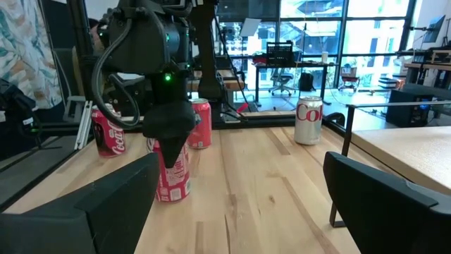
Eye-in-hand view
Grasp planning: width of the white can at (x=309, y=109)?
Around 6.5cm across.
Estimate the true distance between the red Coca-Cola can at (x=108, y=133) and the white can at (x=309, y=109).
The distance is about 52.4cm.
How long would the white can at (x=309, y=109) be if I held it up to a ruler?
Looks like 13.1cm.
